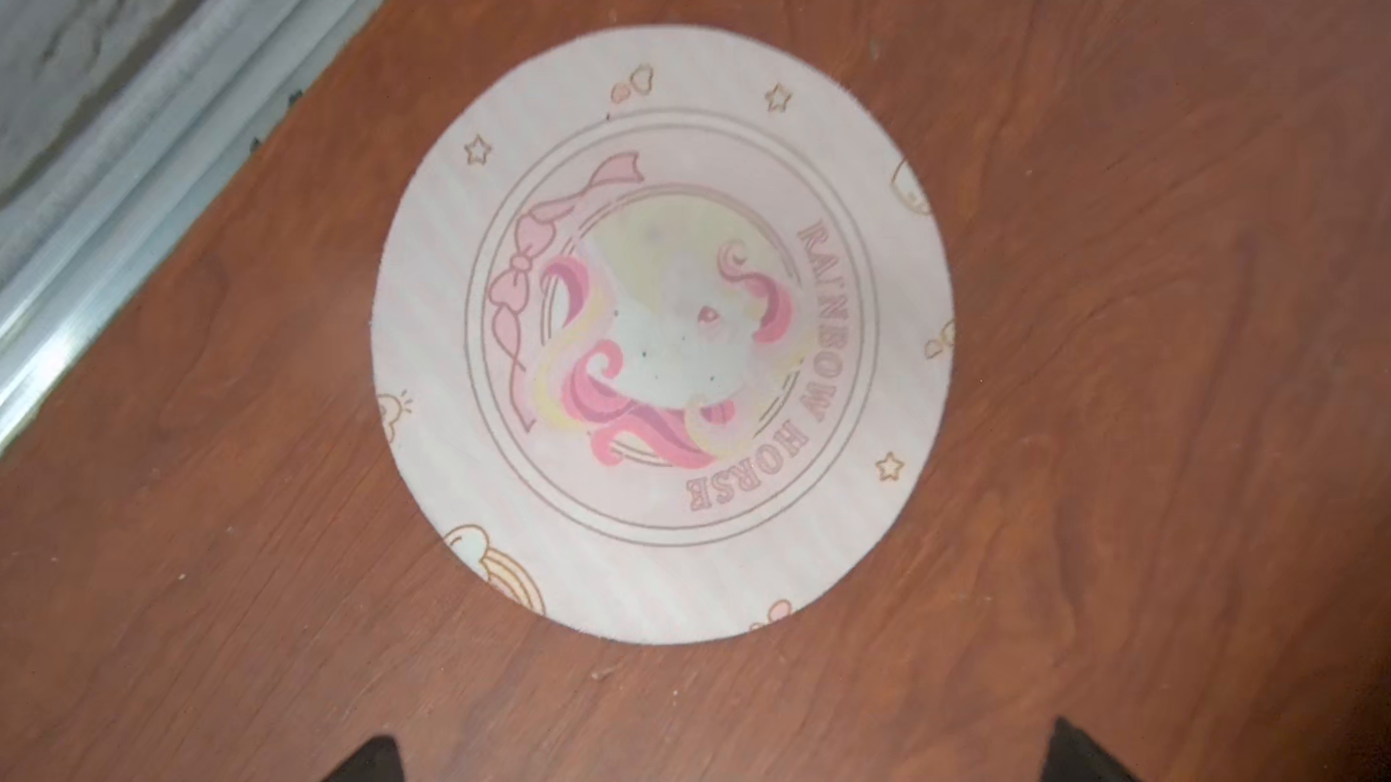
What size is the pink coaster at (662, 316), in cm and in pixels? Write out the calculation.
Actual span: about 18.1 cm
Opposite edges: (542, 613), (782, 53)
Apparent span = sqrt((782 - 542)^2 + (613 - 53)^2) = 609 px
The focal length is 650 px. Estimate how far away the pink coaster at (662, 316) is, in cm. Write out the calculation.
Depth = focal length * actual span / apparent span = 650 * 18.1 / 609 = 19.3 cm
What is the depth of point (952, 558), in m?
0.20
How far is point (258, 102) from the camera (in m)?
0.21
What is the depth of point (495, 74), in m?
0.21
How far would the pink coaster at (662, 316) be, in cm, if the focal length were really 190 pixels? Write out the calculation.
Depth = focal length * actual span / apparent span = 190 * 18.1 / 609 = 5.6 cm
